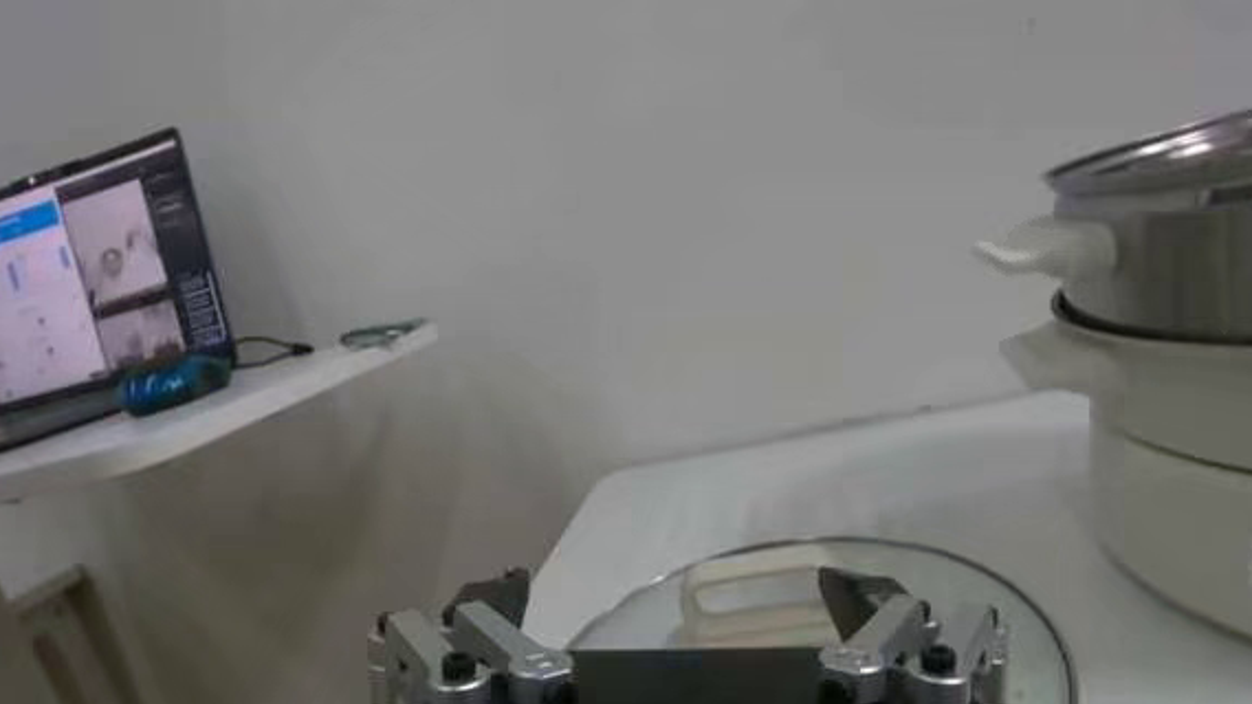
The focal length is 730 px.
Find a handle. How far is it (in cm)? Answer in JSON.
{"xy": [1063, 249], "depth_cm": 33.2}
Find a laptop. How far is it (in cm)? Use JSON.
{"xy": [75, 254], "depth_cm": 78.8}
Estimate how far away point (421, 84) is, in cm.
74.0
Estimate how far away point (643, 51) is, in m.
0.682
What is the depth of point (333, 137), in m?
0.779
